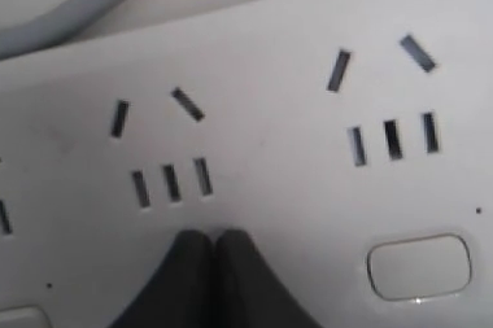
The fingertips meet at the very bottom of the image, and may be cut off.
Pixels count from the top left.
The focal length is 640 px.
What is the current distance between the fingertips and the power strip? 47 millimeters.
